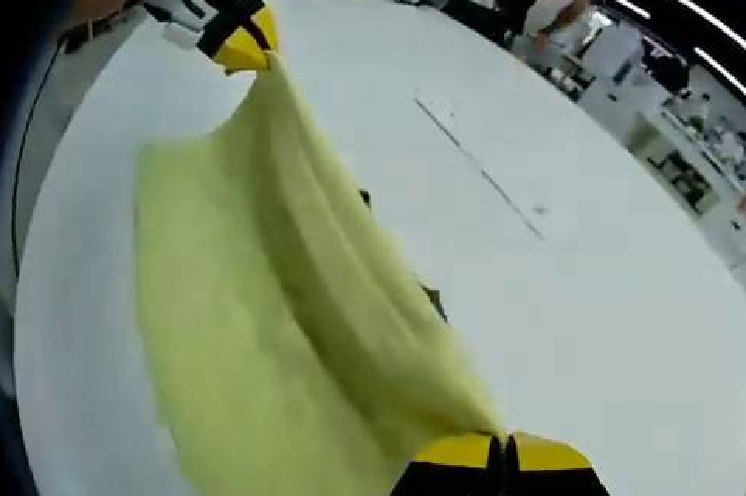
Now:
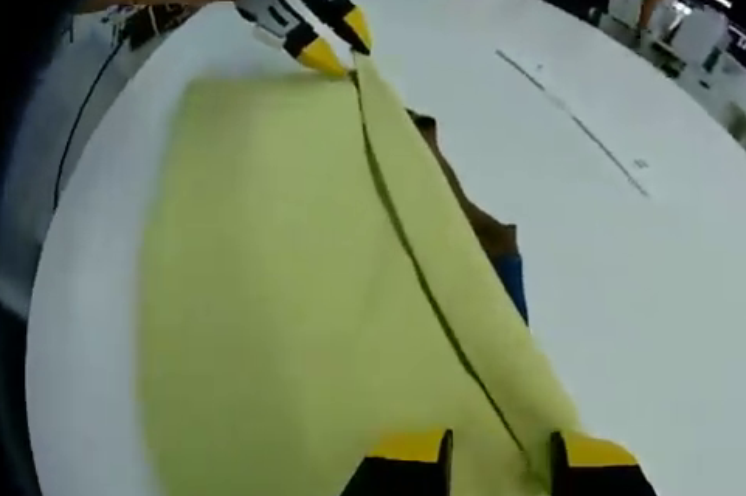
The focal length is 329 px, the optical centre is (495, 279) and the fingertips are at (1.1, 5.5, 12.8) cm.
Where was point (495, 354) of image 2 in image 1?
[436, 371]
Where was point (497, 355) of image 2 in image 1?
[437, 372]
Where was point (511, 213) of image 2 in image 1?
[434, 275]
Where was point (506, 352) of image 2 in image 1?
[447, 368]
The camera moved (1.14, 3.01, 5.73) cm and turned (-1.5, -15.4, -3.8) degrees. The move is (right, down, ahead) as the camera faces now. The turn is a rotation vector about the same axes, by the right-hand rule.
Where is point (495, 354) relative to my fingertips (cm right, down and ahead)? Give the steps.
In image 1: (436, 371)
Lens distortion: too large to triangulate
Estimated depth ≈ 13.9 cm
Right of the camera = (x − centre x) × depth / focal length = (495 − 495) × 13.9 / 329 = 0.0 cm
Down from the camera = (y − centre y) × depth / focal length = (354 − 279) × 13.9 / 329 = 3.2 cm
Offset = (right, down, depth) − fingertips = (0.0, 3.2, 13.9) − (1.1, 5.5, 12.8) = (-1.1, -2.3, 1.1) cm
Would closing now pinch that exact spot? no
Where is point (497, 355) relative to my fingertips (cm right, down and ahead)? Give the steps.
In image 1: (437, 372)
Lens distortion: too large to triangulate
Estimated depth ≈ 13.9 cm
Right of the camera = (x − centre x) × depth / focal length = (497 − 495) × 13.9 / 329 = 0.1 cm
Down from the camera = (y − centre y) × depth / focal length = (355 − 279) × 13.9 / 329 = 3.2 cm
Offset = (right, down, depth) − fingertips = (0.1, 3.2, 13.9) − (1.1, 5.5, 12.8) = (-1.0, -2.3, 1.1) cm
Would closing now pinch that exact spot? no
